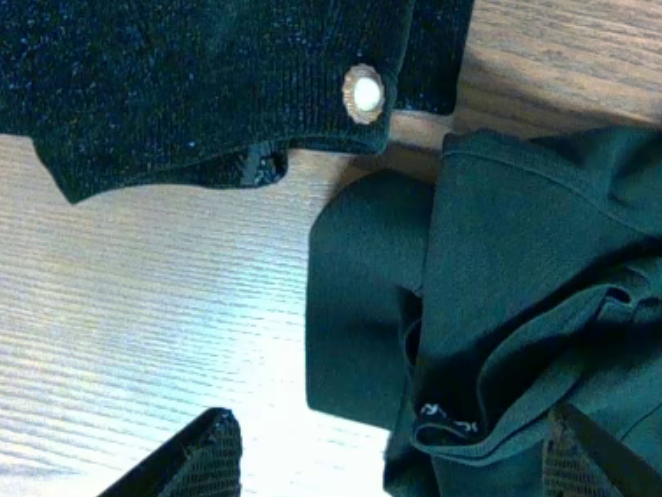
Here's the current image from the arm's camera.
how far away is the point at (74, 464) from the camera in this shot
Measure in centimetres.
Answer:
about 33.4 cm
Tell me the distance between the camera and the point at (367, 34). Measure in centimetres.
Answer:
about 23.0 cm
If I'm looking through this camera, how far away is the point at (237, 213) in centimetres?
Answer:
about 30.7 cm
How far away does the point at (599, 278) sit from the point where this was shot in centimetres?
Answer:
about 23.8 cm
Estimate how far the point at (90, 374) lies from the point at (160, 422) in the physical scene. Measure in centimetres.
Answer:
about 4.6 cm
